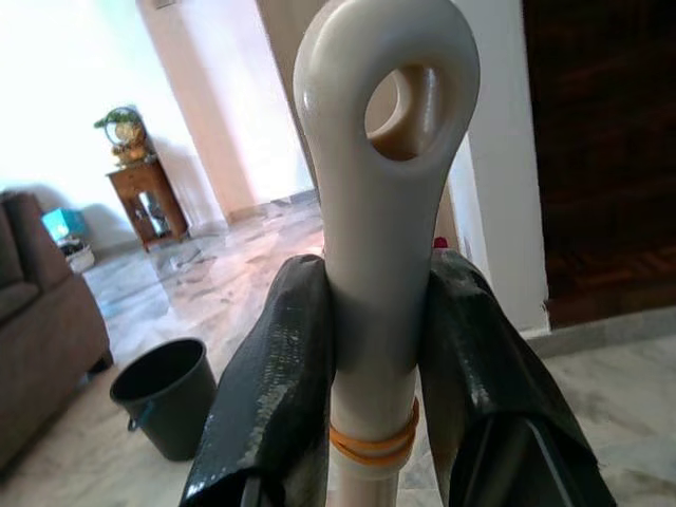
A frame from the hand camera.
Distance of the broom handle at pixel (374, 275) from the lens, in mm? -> 77 millimetres
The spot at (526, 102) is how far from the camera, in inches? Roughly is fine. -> 33 inches
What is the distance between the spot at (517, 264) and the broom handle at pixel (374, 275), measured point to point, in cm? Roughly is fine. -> 97 centimetres
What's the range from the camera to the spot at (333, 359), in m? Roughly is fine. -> 0.08 metres
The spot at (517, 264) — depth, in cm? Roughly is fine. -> 96 centimetres
